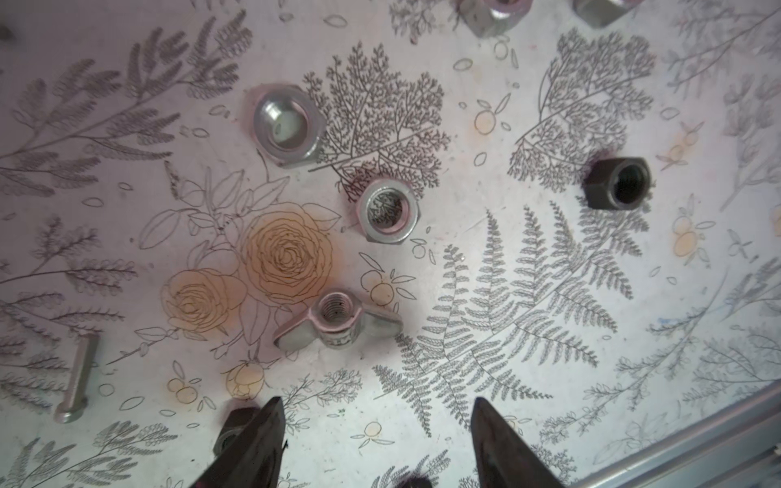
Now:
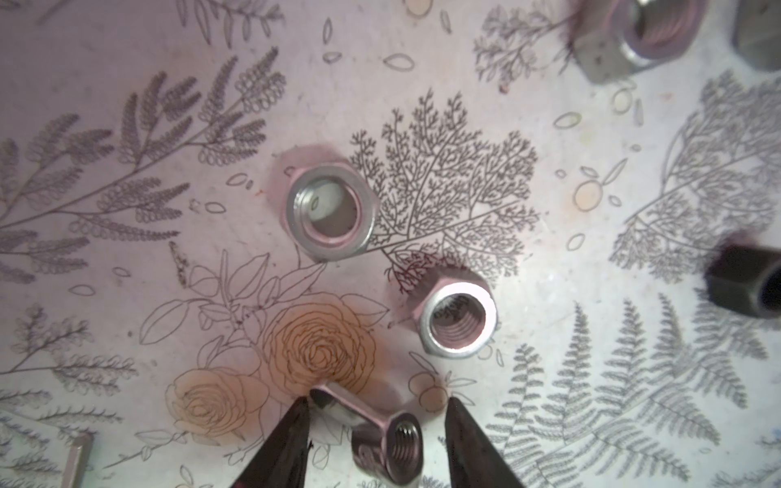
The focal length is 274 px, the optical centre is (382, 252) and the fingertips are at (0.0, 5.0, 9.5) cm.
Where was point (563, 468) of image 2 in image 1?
[494, 356]
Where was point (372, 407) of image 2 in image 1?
[326, 293]
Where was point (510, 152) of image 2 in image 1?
[423, 88]
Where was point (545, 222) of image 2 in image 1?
[455, 143]
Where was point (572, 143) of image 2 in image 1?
[468, 81]
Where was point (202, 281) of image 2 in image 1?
[191, 193]
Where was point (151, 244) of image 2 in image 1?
[150, 163]
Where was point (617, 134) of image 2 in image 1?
[501, 75]
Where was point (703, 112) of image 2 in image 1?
[560, 58]
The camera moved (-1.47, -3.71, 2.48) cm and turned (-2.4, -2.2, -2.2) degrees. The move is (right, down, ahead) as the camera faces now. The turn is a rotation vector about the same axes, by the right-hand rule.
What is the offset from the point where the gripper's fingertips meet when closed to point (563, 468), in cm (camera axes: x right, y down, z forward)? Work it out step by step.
Match in image 1: (494, 356)
Lens distortion: small
With the camera's turn undone = (494, 356) rotated by (2.4, 2.2, 2.2) degrees = (501, 349)
Disparity in y = 349 - 468 = -119 px
Pixels from centre = 349 - 252 = 97 px
Depth = (focal length · move down - pixels from centre · move ahead) / disparity = (274 · (-3.71) - 97 · 2.48) / (-119) = (-1016.54 - 240.56) / (-119) = -1257.1 / (-119) = 10.6 cm
Right of the camera ≈ 7.1 cm
Down from the camera ≈ 7.8 cm
From the fingertips = (right, down, depth) - fingertips = (7.1, 7.8, 10.6) - (0.0, 5.0, 9.5) = (7.1, 2.8, 1.1) cm
If I closed now, would that point be between the fingertips? no
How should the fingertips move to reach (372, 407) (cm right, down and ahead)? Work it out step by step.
Match in image 1: (326, 293)
Lens distortion: small
With the camera's turn undone = (326, 293) rotated by (2.4, 2.2, 2.2) degrees = (336, 279)
Disparity in y = 279 - 407 = -128 px
Pixels from centre = 279 - 252 = 27 px
Depth = (focal length · move down - pixels from centre · move ahead) / disparity = (274 · (-3.71) - 27 · 2.48) / (-128) = (-1016.54 - 66.96) / (-128) = -1083.5 / (-128) = 8.5 cm
Right of the camera ≈ -0.3 cm
Down from the camera ≈ 4.5 cm
From the fingertips = (right, down, depth) - fingertips = (-0.3, 4.5, 8.5) - (0.0, 5.0, 9.5) = (-0.3, -0.5, -1.0) cm
If I closed now, would that point be between the fingertips? yes
